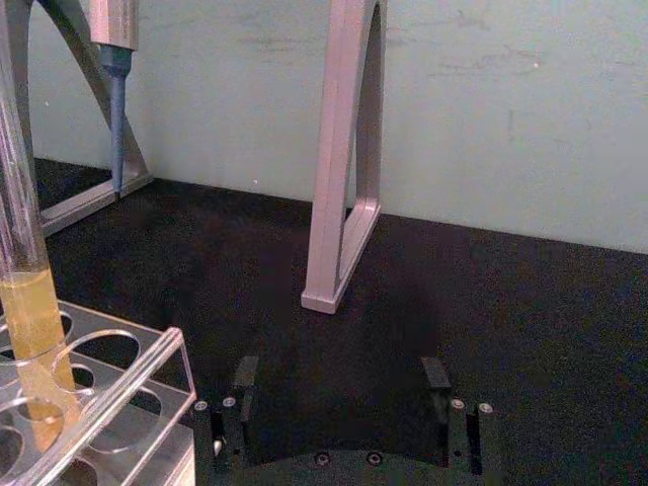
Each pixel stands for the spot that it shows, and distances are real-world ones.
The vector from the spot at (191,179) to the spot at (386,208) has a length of 24 centimetres.
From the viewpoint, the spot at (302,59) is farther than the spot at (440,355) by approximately 13 centimetres.
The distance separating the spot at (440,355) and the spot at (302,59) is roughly 30 centimetres.
